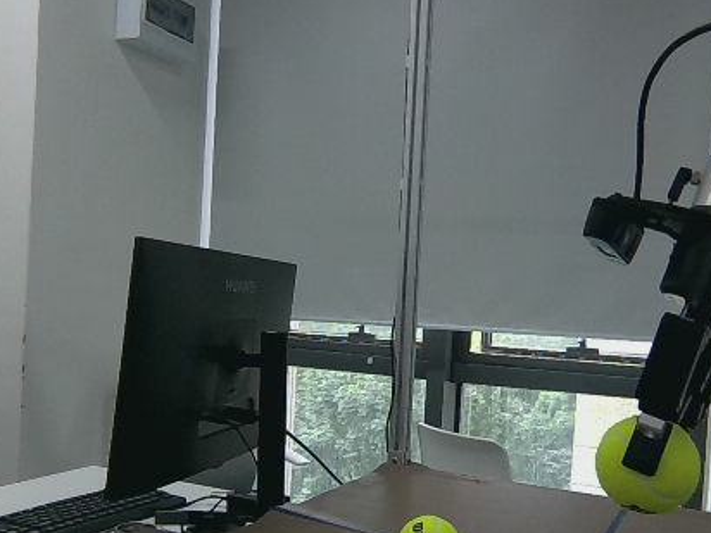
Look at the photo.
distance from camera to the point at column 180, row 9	272 centimeters.
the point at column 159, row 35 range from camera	263 centimeters.
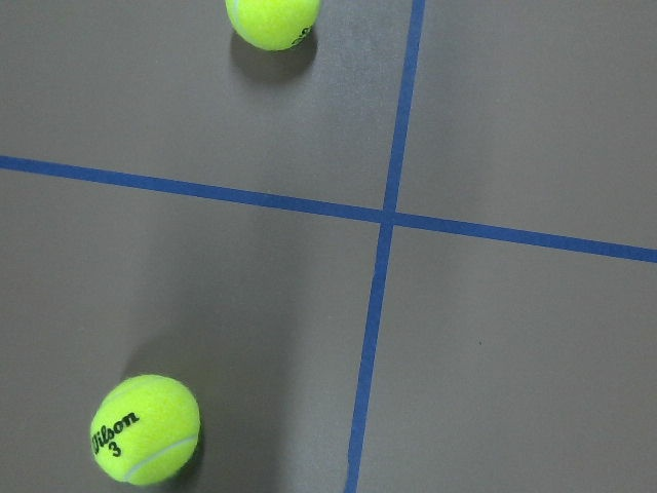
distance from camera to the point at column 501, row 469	35 centimeters.
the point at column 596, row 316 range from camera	36 centimeters.
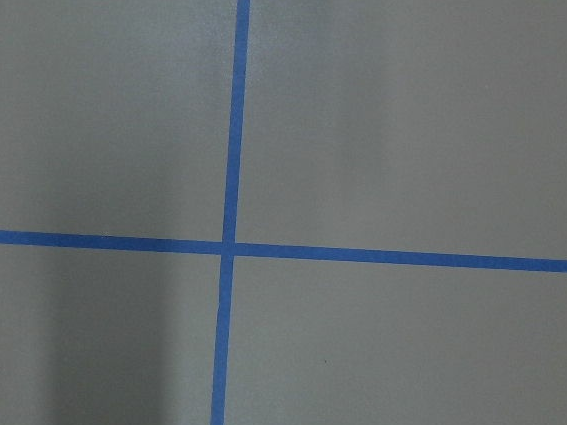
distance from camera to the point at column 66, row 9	35 centimeters.
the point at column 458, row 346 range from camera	37 centimeters.
